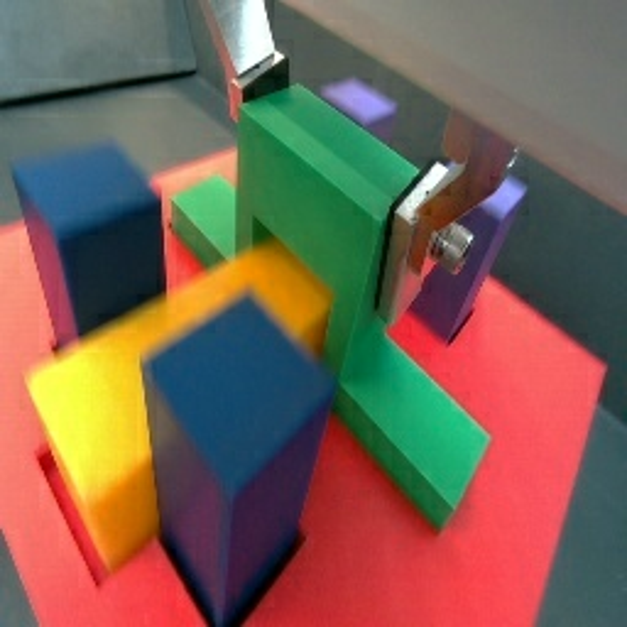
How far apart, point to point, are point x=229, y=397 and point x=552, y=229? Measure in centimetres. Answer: roughly 26.6 cm
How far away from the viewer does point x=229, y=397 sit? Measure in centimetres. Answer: roughly 7.7 cm
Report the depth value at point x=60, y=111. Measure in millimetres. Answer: roughly 344 mm
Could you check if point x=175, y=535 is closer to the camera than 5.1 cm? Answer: no
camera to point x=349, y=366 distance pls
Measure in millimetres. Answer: roughly 136 mm
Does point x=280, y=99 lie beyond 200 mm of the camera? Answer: no
